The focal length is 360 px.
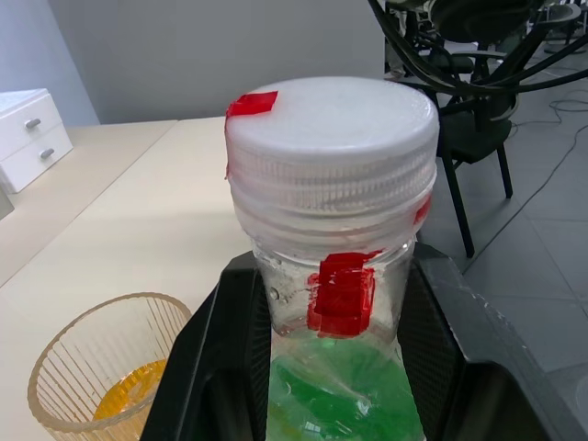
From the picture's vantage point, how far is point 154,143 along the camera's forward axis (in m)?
0.61

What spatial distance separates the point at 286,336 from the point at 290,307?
1.1 centimetres

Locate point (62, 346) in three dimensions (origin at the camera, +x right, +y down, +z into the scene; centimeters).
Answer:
(-11.1, 6.0, 17.2)

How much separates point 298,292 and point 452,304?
0.089ft

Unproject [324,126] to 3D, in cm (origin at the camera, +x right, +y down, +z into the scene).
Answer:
(0.5, -1.5, 5.9)

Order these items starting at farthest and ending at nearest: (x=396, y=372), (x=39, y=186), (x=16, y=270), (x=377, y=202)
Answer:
(x=39, y=186) → (x=16, y=270) → (x=396, y=372) → (x=377, y=202)

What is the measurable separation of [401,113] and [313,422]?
0.264 ft

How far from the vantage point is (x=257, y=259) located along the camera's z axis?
0.07m

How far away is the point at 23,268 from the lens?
0.36 meters

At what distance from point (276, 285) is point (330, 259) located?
15mm

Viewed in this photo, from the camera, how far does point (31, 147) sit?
0.53 meters

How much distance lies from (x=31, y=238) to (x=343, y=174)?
465mm

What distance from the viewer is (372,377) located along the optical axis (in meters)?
0.09

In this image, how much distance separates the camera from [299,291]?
68 mm

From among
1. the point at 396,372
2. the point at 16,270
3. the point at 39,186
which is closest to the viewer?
the point at 396,372

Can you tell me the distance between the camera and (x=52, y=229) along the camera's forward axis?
0.42 m

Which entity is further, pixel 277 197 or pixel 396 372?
pixel 396 372

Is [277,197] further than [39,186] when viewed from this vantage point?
No

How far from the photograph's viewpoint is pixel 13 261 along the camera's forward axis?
37.3 cm

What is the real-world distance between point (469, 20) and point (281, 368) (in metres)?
0.21

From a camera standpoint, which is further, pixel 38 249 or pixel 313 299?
pixel 38 249

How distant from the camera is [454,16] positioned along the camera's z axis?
204mm

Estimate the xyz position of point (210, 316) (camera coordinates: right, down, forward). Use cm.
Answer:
(-1.5, 1.7, 6.4)
